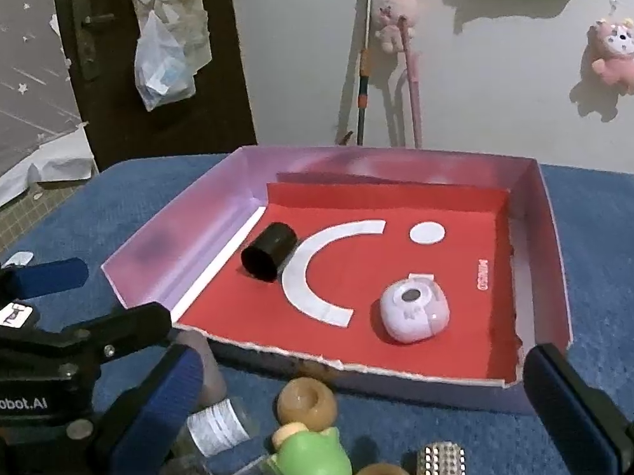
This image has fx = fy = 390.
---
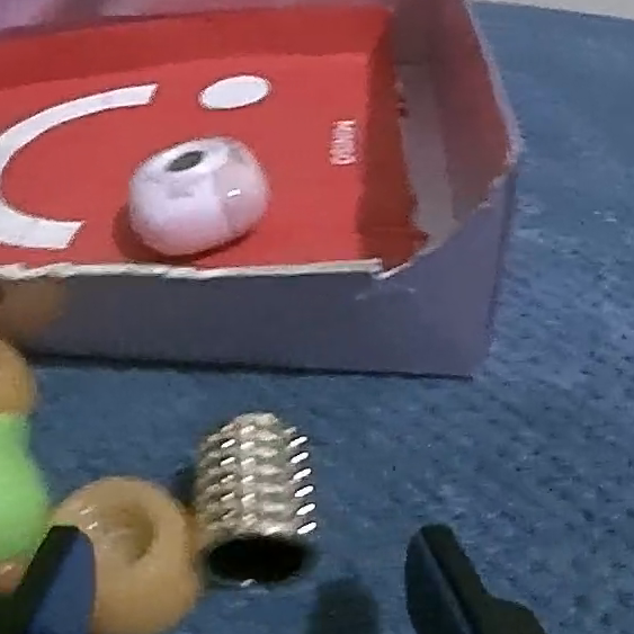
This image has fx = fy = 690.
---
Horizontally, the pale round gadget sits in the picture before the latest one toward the right.
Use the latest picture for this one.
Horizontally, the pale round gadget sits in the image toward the left.
